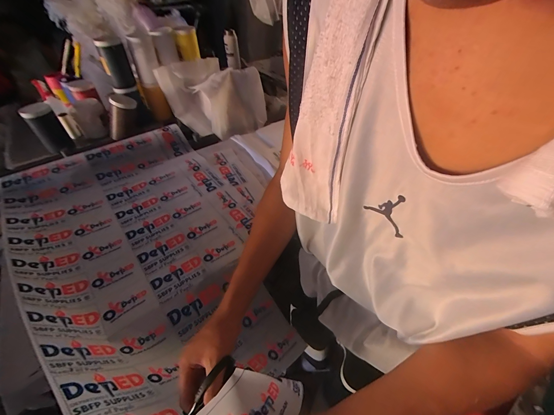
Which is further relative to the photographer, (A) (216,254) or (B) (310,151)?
(A) (216,254)

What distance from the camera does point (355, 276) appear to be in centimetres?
37.8

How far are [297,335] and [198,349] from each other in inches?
15.14

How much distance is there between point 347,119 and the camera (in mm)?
242

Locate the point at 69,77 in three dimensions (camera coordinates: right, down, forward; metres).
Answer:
(-0.957, -0.601, 1.183)

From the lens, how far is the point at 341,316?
1.684ft

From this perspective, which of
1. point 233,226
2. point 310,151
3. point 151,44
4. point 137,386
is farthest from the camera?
point 151,44

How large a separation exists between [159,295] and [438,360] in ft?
1.795

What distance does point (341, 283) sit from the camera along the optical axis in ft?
1.299

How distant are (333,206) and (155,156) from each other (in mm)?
872

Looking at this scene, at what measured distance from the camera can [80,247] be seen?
2.248 feet

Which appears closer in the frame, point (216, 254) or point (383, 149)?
point (383, 149)

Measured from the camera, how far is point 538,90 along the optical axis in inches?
5.64

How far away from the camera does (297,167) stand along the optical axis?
1.035 ft

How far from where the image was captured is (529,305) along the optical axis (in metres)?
0.202

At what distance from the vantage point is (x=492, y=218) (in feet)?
0.635

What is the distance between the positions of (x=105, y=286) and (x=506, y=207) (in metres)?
0.743

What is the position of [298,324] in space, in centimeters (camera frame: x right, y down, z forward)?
(6.8, 37.8, 82.4)

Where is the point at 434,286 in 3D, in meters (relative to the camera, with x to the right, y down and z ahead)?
(0.174, 0.088, 0.285)

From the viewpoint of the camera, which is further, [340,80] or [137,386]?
[137,386]

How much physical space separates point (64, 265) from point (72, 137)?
2.465 ft

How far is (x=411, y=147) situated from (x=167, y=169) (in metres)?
0.907

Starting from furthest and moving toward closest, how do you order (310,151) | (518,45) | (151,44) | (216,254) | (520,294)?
(151,44) → (216,254) → (310,151) → (520,294) → (518,45)
